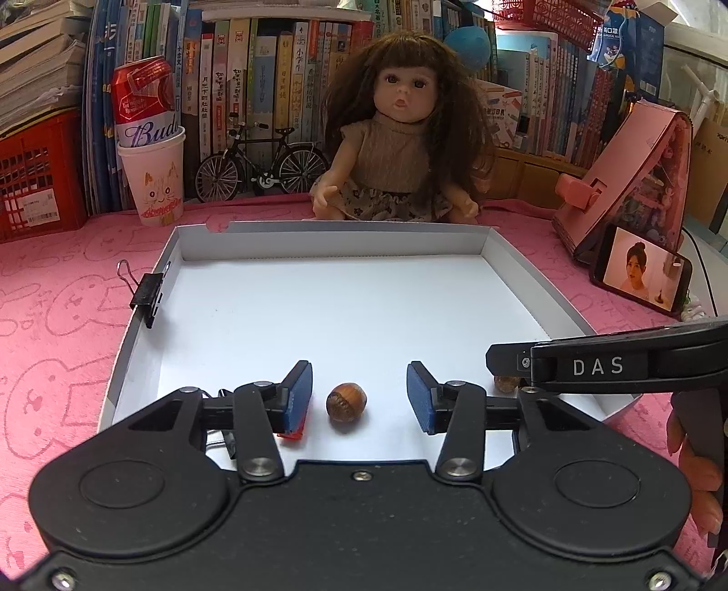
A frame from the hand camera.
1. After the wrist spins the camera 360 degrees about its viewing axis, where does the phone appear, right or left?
Right
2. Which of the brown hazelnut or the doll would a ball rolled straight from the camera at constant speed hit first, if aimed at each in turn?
The brown hazelnut
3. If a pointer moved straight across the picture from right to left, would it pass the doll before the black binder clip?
Yes
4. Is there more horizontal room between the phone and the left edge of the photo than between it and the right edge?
Yes
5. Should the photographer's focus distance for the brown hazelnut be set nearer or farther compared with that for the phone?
Nearer
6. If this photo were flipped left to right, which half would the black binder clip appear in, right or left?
Right
